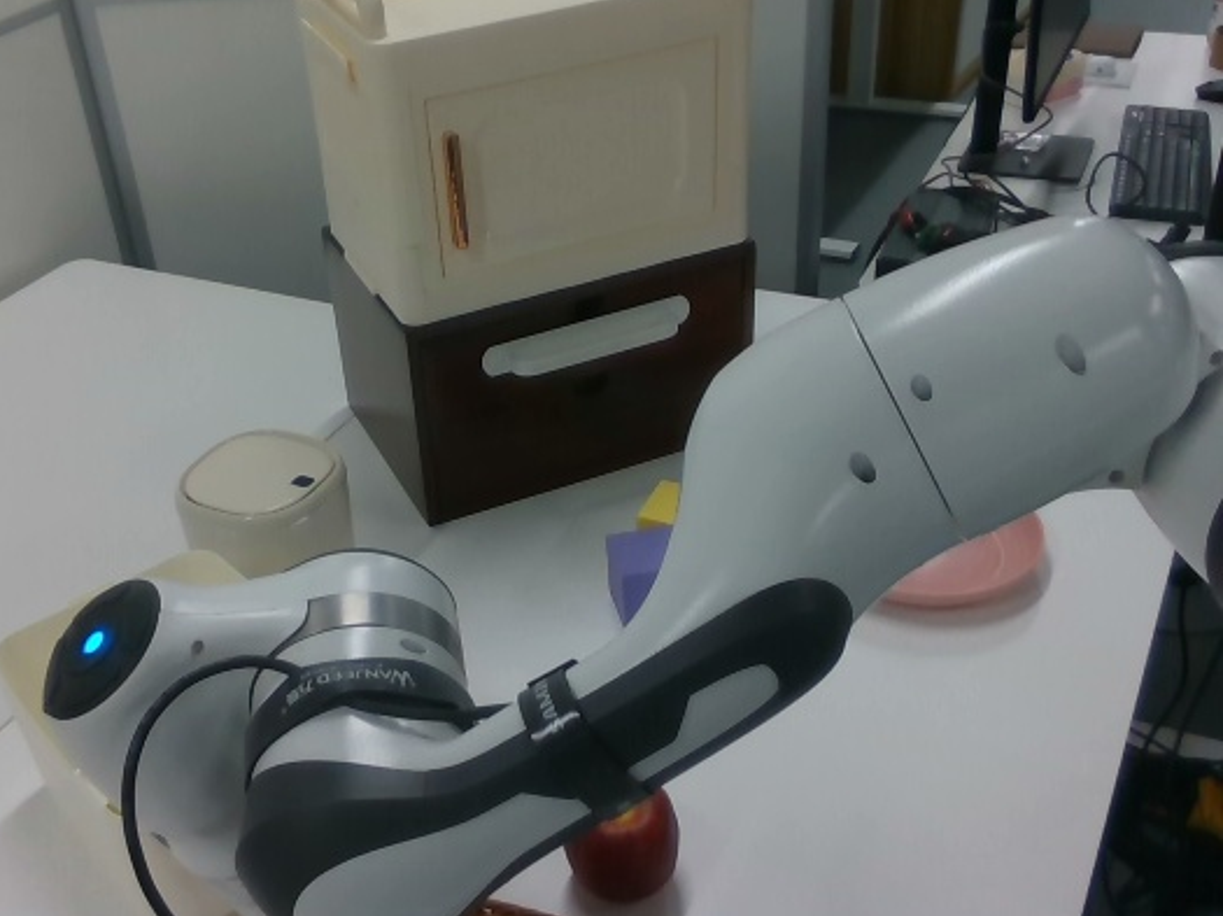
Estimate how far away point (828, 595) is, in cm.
52.0
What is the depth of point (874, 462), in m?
0.521
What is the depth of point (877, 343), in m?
0.527
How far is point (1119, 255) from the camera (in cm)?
51.3
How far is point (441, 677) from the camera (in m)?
0.592
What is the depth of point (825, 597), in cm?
51.9
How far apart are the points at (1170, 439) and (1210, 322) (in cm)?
4.7
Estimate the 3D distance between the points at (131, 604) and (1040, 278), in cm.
38.5
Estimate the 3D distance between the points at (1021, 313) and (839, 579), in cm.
11.6
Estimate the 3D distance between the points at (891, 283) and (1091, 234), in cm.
7.2
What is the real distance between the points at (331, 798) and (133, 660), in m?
0.111
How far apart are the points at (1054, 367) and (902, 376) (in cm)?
5.2
